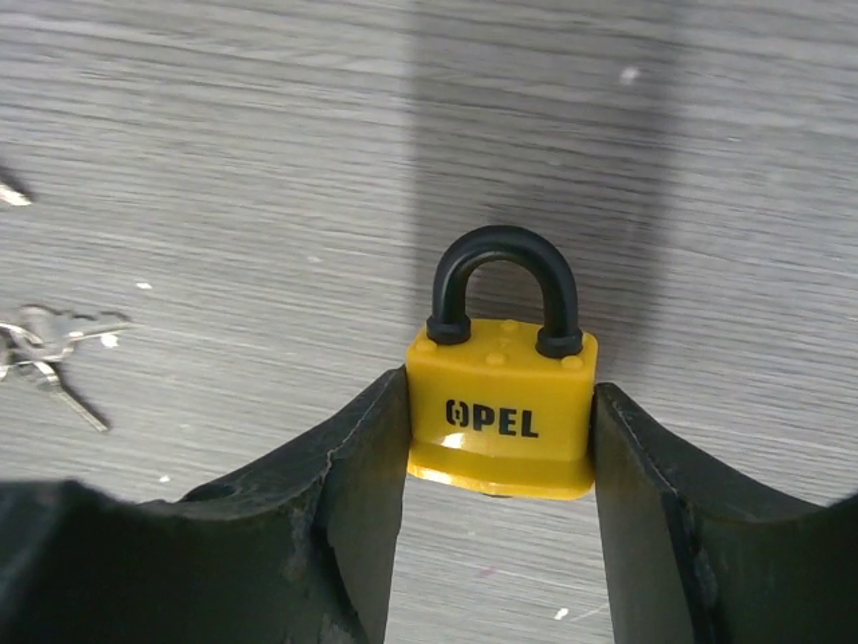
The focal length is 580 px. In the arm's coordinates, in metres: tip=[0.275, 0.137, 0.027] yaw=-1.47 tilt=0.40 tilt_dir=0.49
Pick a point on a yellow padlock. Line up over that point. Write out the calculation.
Yellow padlock: at (500, 417)
Spot straight below the gripper: (503, 389)
Offset right in the image ≈ 0.002 m
Offset up in the image ≈ 0.004 m
Image right, in the arm's axes = (cos(yaw), sin(yaw)) = (cos(-1.47), sin(-1.47)) = (0.101, -0.995)
Image up, in the arm's axes = (-sin(yaw), cos(yaw)) = (0.995, 0.101)
Move = offset right × image right + offset up × image up = 0.002 × (0.101, -0.995) + 0.004 × (0.995, 0.101) = (0.004, -0.002) m
Goal = tip + move = (0.275, 0.137) + (0.004, -0.002) = (0.279, 0.135) m
Distance to move = √(0.004² + (-0.002)²) = 0.004 m
Already lined up (within 0.02 m)? 0.004 < 0.02, so yes
